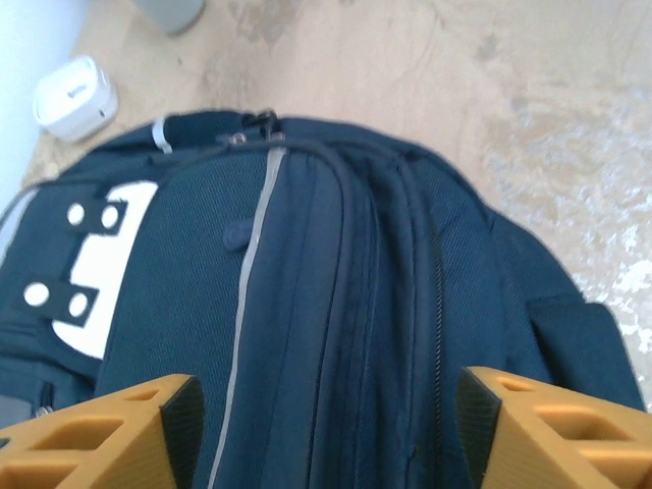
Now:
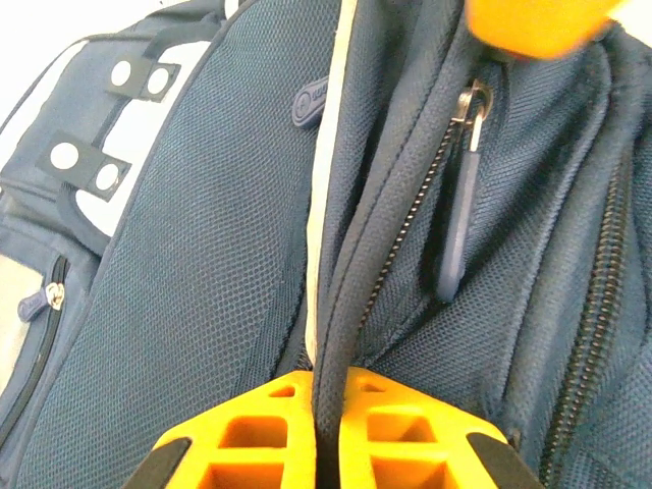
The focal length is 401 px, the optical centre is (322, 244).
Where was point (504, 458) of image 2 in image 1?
on the gripper
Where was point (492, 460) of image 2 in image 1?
on the gripper
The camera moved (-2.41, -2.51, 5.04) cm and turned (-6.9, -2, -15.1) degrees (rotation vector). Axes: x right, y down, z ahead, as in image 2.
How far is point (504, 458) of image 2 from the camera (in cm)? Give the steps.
Same point in image 1: it moves with the camera, so can't triangulate
Estimated depth ≈ 5.6 cm
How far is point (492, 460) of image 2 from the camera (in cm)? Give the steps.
Same point in image 1: it moves with the camera, so can't triangulate
Estimated depth ≈ 5.6 cm
